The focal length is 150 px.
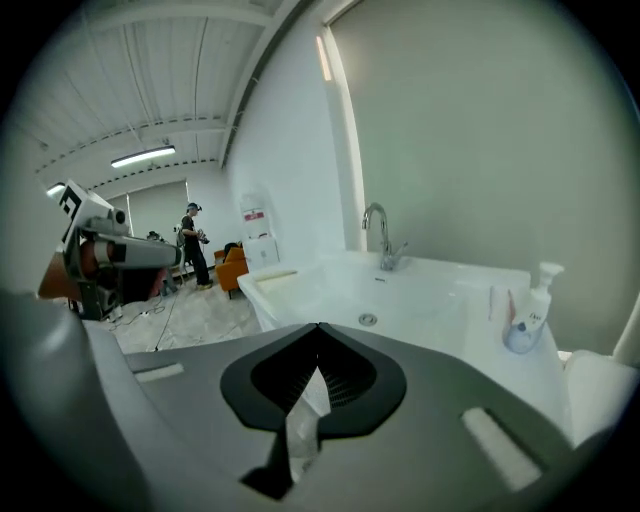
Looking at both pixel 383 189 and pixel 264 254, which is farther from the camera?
pixel 264 254

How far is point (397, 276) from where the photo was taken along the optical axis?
52.0cm

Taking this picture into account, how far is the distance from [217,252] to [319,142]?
3481mm

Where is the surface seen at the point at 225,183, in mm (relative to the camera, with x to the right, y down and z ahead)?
(-2501, -1789, 3377)

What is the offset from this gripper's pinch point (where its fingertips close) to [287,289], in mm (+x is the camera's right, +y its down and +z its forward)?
(-130, 99, 488)

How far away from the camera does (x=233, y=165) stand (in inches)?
95.82

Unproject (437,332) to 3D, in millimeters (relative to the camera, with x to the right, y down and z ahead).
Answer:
(349, 242, 357)

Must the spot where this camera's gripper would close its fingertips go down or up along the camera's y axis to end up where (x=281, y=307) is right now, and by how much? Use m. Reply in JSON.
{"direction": "down", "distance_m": 0.120}

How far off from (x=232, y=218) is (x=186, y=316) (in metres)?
2.789

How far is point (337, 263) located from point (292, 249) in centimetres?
62.1

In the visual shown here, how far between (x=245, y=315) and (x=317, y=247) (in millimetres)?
1323

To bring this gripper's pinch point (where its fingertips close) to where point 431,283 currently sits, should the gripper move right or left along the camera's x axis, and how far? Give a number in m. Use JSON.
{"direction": "right", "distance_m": 0.373}

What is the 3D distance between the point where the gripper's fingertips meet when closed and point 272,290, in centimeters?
51.1

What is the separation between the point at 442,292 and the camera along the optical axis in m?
0.393

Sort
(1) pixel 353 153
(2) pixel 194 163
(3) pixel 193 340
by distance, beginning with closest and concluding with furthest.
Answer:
1. (1) pixel 353 153
2. (3) pixel 193 340
3. (2) pixel 194 163

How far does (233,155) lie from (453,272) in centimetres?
340.9

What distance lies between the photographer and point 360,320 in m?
0.520

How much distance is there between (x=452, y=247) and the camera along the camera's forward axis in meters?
0.521

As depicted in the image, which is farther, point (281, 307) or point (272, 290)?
point (272, 290)

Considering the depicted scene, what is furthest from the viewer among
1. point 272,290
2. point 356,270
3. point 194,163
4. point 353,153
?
point 194,163

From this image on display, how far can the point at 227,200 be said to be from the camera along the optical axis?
11.449 feet

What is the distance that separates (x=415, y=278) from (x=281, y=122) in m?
1.343

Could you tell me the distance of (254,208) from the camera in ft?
4.602

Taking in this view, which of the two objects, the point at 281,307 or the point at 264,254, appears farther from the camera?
the point at 264,254

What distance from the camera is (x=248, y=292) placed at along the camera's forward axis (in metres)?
0.529

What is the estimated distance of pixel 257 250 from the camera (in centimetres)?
142.8

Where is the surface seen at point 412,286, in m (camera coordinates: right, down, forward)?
(0.308, 0.117, 0.461)
